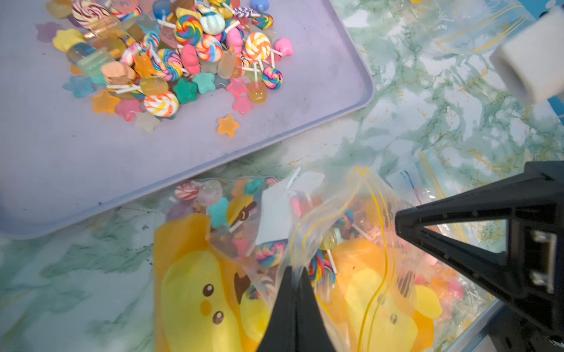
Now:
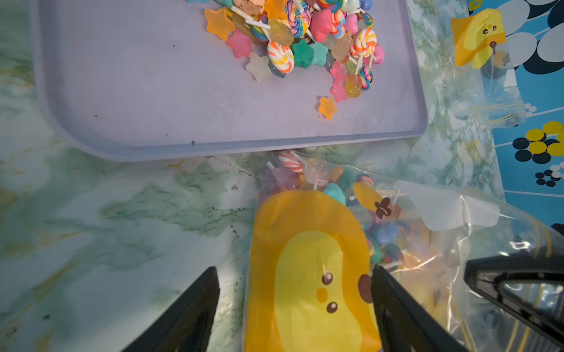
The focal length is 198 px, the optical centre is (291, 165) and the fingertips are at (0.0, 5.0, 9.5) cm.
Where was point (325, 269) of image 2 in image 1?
[205, 282]
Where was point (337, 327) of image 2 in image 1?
[227, 335]
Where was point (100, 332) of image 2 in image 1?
out of view
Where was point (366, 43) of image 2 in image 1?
[256, 47]
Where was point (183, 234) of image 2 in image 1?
[105, 276]
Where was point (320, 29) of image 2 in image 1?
[188, 64]
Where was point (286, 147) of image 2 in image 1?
[187, 176]
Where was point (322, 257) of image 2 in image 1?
[200, 273]
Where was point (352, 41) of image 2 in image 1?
[243, 52]
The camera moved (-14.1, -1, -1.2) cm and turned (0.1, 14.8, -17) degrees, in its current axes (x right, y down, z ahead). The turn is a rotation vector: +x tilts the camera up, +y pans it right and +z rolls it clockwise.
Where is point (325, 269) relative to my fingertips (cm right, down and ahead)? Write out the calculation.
Match in image 1: (205, 282)
Lens distortion: small
Without the rotation = (205, 282) rotated by (-0.1, -14.8, 17) degrees = (96, 261)
Parallax in x = 96 - 325 = -229 px
Pixels from centre = 96 - 291 = -195 px
Depth = (focal length · move right - pixels from centre · move ahead) / parallax = (198 · (-14.1) - (-195) · (-1.2)) / (-229) = (-2791.8 - 234) / (-229) = -3025.8 / (-229) = 13.2 cm
Right of the camera ≈ 2.3 cm
Down from the camera ≈ 6.5 cm
From the fingertips = (right, down, depth) - fingertips = (2.3, 6.5, 13.2) - (0.0, 5.0, 9.5) = (2.3, 1.5, 3.7) cm
If I closed now, would that point be between the fingertips? no
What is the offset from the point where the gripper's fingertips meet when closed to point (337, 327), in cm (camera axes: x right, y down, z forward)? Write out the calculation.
Match in image 1: (227, 335)
Lens distortion: small
Without the rotation = (227, 335) rotated by (-0.1, -14.8, 17) degrees = (105, 326)
Parallax in x = 105 - 337 = -232 px
Pixels from centre = 105 - 291 = -186 px
Depth = (focal length · move right - pixels from centre · move ahead) / parallax = (198 · (-14.1) - (-186) · (-1.2)) / (-232) = (-2791.8 - 223.2) / (-232) = -3015 / (-232) = 13.0 cm
Right of the camera ≈ 3.0 cm
Down from the camera ≈ 10.0 cm
From the fingertips = (right, down, depth) - fingertips = (3.0, 10.0, 13.0) - (0.0, 5.0, 9.5) = (3.0, 5.0, 3.5) cm
If I closed now, would that point be between the fingertips? no
